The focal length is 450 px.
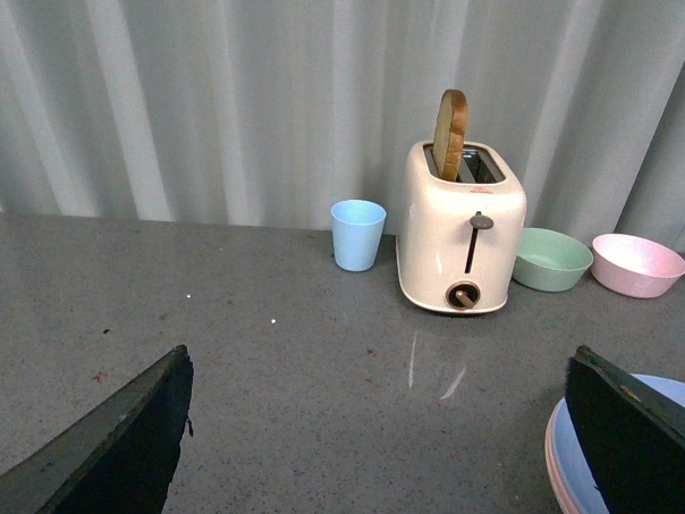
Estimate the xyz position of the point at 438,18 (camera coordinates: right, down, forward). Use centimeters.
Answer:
(12.7, -31.6, 60.7)

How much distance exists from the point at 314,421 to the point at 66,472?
1.276ft

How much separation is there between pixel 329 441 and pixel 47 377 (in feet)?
1.004

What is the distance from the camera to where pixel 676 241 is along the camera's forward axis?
2.462ft

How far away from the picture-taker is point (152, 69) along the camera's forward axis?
65.8 centimetres

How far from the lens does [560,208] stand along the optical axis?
765mm

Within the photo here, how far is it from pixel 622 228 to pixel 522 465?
21.56 inches

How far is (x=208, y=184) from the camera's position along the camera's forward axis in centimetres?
77.5

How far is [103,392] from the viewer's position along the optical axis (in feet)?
1.473

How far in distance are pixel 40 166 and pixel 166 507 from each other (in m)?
0.656

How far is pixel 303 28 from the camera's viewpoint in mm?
633

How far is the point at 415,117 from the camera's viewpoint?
69.3 centimetres

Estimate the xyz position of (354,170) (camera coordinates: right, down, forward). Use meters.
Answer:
(0.019, -0.137, 0.725)

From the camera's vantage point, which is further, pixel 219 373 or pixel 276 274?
pixel 276 274

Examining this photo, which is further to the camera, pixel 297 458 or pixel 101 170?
pixel 101 170

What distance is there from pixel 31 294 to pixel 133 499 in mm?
642

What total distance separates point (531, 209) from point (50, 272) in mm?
750

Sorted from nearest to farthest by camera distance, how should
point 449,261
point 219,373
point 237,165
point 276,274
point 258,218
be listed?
point 219,373 → point 449,261 → point 276,274 → point 237,165 → point 258,218

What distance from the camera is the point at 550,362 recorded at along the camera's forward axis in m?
0.517

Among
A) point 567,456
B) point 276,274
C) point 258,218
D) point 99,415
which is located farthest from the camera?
point 258,218

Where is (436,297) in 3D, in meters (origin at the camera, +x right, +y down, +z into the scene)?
(0.115, 0.051, 0.560)

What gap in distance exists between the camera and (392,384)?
1.560 ft

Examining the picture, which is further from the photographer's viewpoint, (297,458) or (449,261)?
(449,261)
